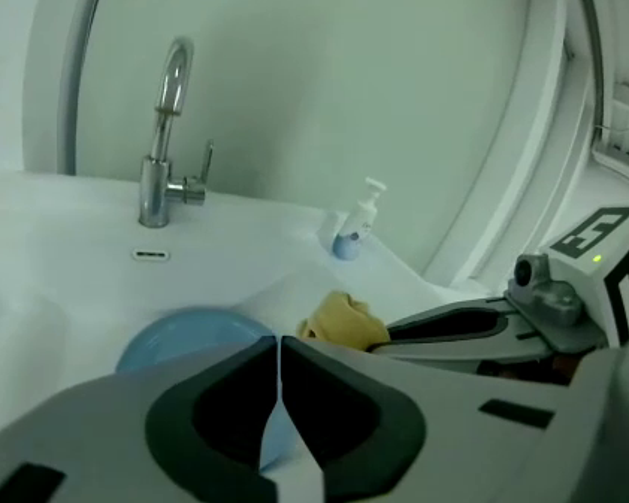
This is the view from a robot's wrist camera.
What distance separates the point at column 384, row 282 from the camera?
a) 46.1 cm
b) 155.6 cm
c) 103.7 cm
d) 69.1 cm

a)

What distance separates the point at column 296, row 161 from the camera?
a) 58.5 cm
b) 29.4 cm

a)

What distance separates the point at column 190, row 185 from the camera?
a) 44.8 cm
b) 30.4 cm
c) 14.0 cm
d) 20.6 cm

b)

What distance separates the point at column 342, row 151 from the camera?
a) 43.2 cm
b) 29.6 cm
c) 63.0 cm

c)

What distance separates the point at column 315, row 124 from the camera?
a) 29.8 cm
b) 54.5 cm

b)

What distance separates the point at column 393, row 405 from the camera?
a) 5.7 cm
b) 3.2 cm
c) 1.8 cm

a)

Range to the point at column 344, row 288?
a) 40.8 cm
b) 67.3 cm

a)

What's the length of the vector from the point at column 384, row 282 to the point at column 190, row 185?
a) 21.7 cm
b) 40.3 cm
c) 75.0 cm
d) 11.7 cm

b)

